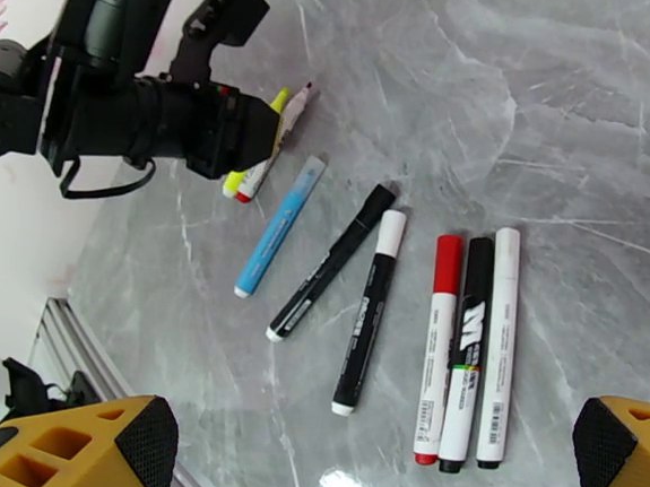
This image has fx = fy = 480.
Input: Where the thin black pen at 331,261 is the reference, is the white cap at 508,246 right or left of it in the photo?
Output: right
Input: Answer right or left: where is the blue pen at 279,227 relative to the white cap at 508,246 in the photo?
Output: left
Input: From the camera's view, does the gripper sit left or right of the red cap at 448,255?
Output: left
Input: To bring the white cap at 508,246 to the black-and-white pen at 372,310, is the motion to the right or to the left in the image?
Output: left
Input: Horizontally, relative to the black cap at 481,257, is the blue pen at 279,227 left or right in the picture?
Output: left
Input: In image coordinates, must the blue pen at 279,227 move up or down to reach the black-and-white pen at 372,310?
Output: down
